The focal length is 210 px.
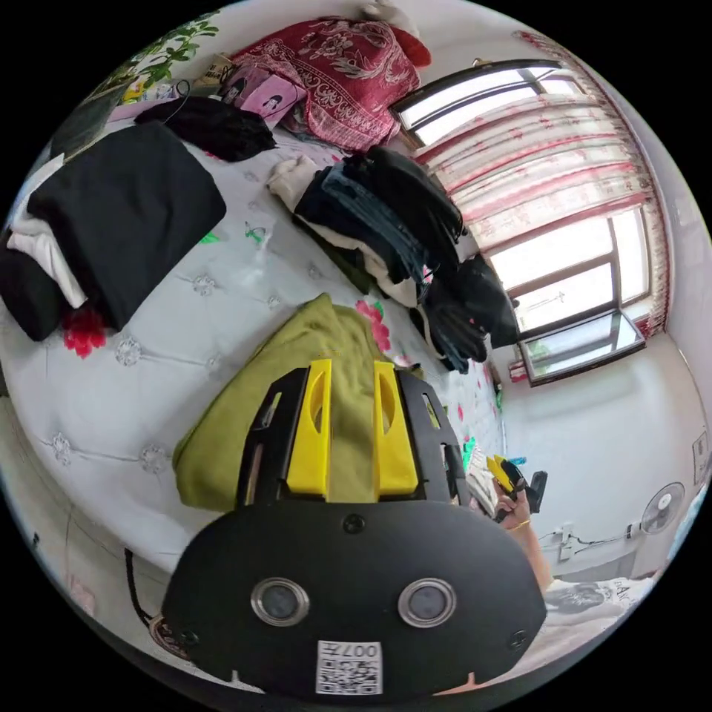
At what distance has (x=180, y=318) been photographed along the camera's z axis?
0.760 ft

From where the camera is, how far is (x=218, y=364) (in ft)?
0.866

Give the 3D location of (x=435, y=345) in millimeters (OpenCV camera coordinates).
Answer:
(339, -72, 891)

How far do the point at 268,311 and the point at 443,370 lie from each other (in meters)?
0.847

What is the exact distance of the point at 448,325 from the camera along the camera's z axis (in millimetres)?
822

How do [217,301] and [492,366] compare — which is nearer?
[217,301]

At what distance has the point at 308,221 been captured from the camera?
451 millimetres

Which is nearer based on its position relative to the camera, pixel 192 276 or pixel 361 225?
pixel 192 276

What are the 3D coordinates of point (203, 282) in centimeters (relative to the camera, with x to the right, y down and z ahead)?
(-25.4, -12.9, 26.8)

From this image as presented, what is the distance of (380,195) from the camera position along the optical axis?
43.0 cm

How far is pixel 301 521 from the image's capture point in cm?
4.6

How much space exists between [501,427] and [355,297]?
246.8 cm

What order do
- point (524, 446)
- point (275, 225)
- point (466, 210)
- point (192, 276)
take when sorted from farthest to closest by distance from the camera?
point (524, 446) → point (466, 210) → point (275, 225) → point (192, 276)

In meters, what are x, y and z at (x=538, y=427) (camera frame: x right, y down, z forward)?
(2.022, 0.736, 1.765)

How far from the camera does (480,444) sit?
1.198 metres

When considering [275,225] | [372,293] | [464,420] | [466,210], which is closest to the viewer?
[275,225]

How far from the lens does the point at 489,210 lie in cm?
129.5

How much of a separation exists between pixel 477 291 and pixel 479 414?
1010mm

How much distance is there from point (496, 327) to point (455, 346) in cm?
22.2

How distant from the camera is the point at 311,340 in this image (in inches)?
13.41

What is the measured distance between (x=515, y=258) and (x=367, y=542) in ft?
8.504

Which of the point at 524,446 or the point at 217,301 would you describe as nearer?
the point at 217,301

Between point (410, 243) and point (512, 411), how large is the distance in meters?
2.549
